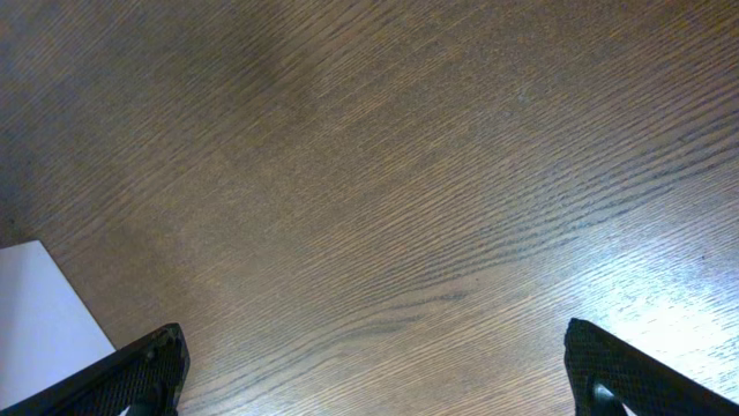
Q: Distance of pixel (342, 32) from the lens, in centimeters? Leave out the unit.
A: 23.1
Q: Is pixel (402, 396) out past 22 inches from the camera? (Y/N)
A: N
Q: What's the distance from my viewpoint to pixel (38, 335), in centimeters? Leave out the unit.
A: 25.7
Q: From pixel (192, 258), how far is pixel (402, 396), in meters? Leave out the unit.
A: 0.183
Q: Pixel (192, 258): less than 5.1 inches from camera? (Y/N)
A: N
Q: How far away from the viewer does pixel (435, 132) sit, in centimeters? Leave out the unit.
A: 23.3
